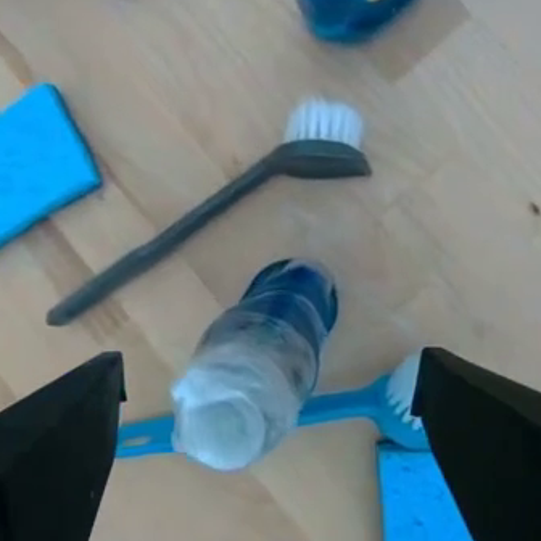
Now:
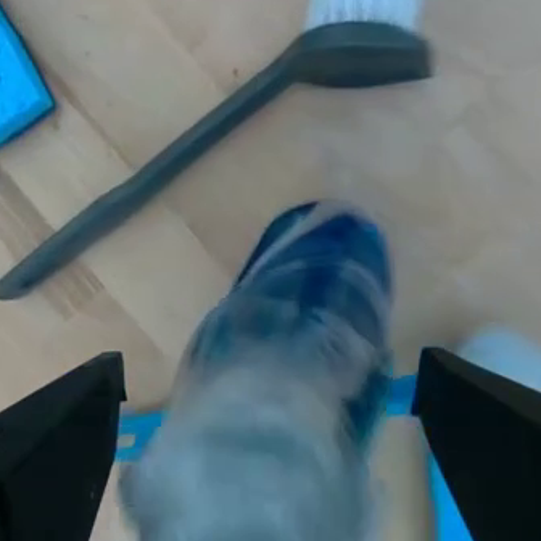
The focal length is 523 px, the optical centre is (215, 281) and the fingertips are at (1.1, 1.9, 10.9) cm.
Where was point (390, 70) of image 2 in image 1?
[343, 170]
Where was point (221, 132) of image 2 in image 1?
[223, 208]
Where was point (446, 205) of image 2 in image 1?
[385, 265]
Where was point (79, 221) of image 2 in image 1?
[114, 268]
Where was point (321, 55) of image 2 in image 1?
[294, 159]
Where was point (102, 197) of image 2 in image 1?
[133, 250]
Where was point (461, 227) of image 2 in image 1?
[395, 281]
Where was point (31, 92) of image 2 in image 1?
[85, 173]
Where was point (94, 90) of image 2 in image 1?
[130, 172]
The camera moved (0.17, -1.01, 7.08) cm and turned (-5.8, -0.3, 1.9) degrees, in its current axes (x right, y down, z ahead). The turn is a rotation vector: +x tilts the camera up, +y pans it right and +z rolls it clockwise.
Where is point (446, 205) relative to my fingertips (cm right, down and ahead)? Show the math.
Match in image 1: (385, 265)
Lens distortion: small
Corrected for the turn = (385, 265) rotated by (5.8, 0.3, -1.9) degrees = (388, 206)
Parallax in x = 388 - 446 = -58 px
Pixels from centre = 388 - 215 = 173 px
Depth = (focal length * move right - pixels from centre * move ahead) / parallax = (523 * 0.17 - 173 * 7.08) / (-58) = (88.91 - 1224.84) / (-58) = -1135.93 / (-58) = 19.6 cm
Right of the camera = (x - centre x) * depth / focal length = (446 - 215) * 19.6 / 523 = 8.7 cm
Down from the camera = (y - centre y) * depth / focal length = (205 - 281) * 19.6 / 523 = -2.8 cm
From the fingertips = (right, down, depth) - fingertips = (8.7, -2.8, 19.6) - (1.1, 1.9, 10.9) = (7.6, -4.7, 8.7) cm
Between the fingers? no
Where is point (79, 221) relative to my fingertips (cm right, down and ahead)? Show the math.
Match in image 1: (114, 268)
Lens distortion: small
Corrected for the turn = (114, 268) rotated by (5.8, 0.3, -1.9) degrees = (115, 218)
Parallax in x = 115 - 79 = 36 px
Pixels from centre = 115 - 215 = -100 px
Depth = (focal length * move right - pixels from centre * move ahead) / parallax = (523 * 0.17 - (-100) * 7.08) / 36 = (88.91 - (-708)) / 36 = 796.91 / 36 = 22.1 cm
Right of the camera = (x - centre x) * depth / focal length = (79 - 215) * 22.1 / 523 = -5.7 cm
Down from the camera = (y - centre y) * depth / focal length = (221 - 281) * 22.1 / 523 = -2.5 cm
From the fingertips = (right, down, depth) - fingertips = (-5.7, -2.5, 22.1) - (1.1, 1.9, 10.9) = (-6.8, -4.4, 11.2) cm
Between the fingers? no
